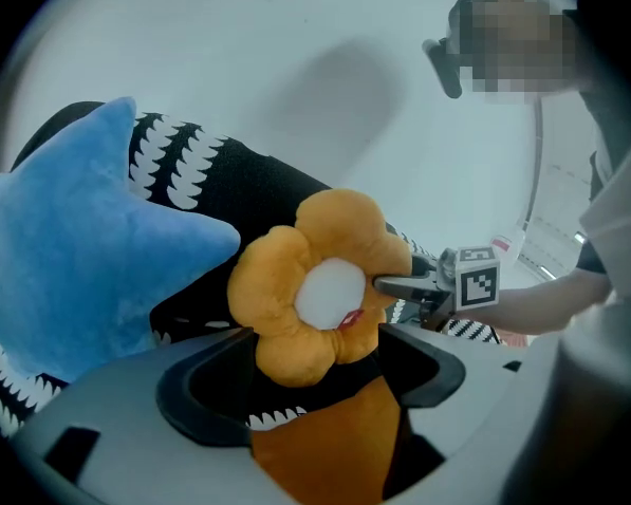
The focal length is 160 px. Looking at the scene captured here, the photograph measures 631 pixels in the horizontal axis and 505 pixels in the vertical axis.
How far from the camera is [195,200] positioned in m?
0.175

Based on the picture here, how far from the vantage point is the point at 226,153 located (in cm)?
18.7

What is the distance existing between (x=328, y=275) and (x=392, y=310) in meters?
0.368

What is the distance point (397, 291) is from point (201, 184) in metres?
0.302

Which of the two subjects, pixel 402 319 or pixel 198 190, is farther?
pixel 402 319

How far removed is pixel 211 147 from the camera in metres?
0.174

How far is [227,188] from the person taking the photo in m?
0.196

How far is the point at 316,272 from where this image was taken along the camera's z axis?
0.203 metres

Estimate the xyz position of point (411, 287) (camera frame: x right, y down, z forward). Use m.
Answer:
(0.129, 0.048, 0.193)

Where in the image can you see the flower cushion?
(316, 285)

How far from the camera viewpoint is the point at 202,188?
177 mm

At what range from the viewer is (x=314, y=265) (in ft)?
0.670

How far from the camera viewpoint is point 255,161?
210 millimetres

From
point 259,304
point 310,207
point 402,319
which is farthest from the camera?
point 402,319

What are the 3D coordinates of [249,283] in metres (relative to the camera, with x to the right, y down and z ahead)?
(-0.069, 0.033, 0.161)

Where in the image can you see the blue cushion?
(79, 265)

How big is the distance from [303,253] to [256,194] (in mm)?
114

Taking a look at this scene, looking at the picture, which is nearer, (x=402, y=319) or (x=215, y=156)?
(x=215, y=156)

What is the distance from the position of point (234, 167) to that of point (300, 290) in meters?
0.192
